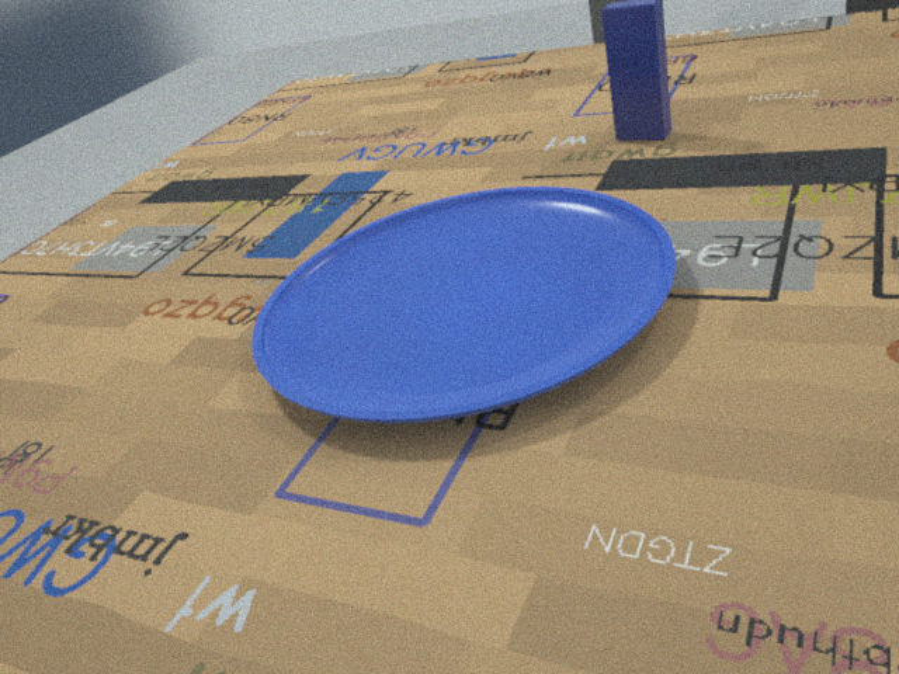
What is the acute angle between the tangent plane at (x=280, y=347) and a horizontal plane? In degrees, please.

23 degrees

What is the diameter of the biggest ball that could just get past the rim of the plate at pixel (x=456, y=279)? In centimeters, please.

14.3 cm

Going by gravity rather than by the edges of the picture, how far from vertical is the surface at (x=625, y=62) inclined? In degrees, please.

0 degrees

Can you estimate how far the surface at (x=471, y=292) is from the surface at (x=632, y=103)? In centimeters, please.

14.3 cm

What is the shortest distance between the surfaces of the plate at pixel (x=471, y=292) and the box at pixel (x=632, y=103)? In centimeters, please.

7.1 cm

